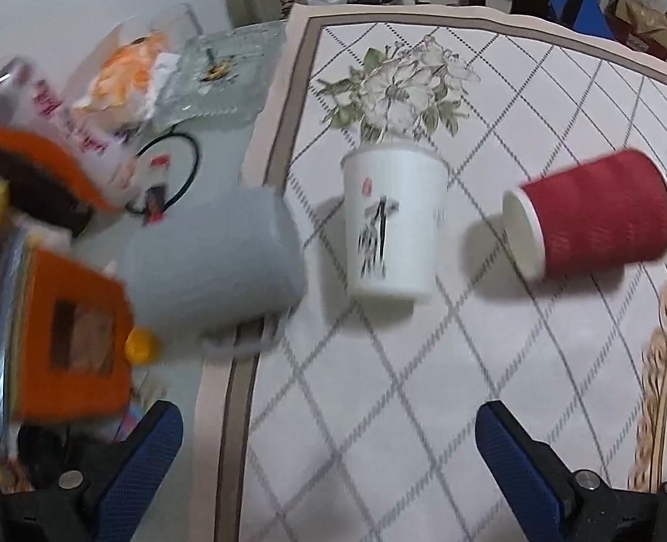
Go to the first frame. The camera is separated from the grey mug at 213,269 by 7.6 inches.
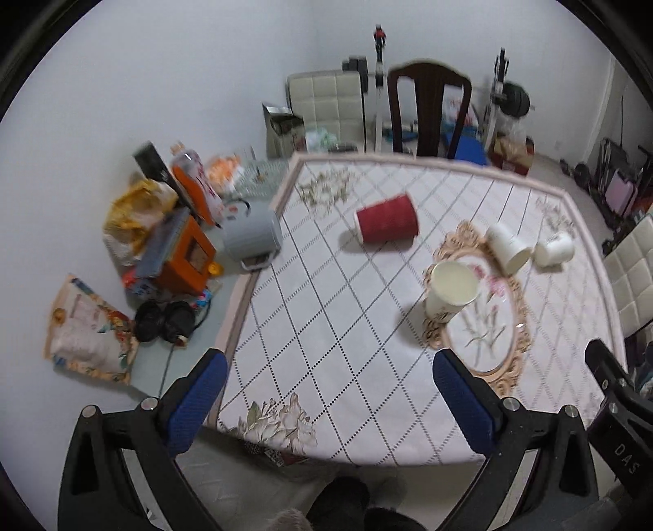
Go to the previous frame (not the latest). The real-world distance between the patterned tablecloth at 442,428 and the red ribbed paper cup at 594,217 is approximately 6.6 inches.
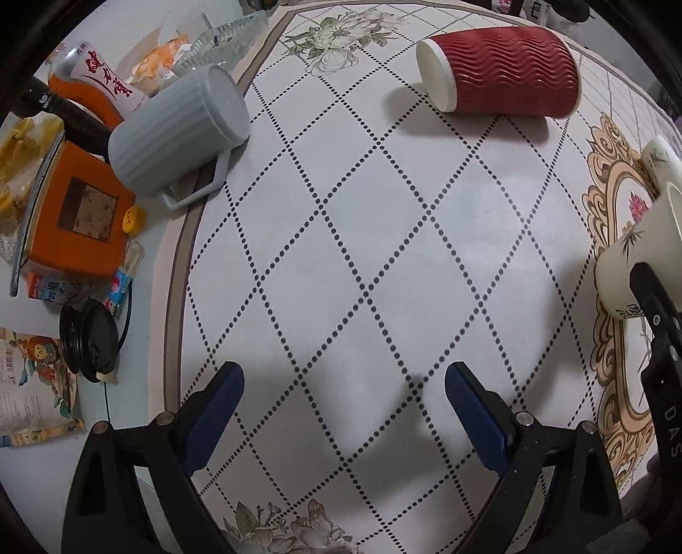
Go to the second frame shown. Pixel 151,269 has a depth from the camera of 13.6 inches.
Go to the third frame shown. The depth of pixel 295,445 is 5.6 inches.
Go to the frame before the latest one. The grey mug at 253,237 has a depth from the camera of 17.1 inches.
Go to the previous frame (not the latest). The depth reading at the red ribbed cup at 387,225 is 16.6 inches.
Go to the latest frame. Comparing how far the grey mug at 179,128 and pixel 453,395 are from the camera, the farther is the grey mug at 179,128.
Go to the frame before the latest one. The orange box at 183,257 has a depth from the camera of 15.8 inches.
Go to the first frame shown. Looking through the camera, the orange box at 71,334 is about 8.1 inches away.
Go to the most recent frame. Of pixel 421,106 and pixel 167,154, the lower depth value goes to pixel 167,154.
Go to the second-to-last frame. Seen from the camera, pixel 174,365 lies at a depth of 15.3 inches.
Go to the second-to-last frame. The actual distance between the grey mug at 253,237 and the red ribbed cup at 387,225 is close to 9.4 inches.
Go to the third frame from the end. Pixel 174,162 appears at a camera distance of 12.8 inches.
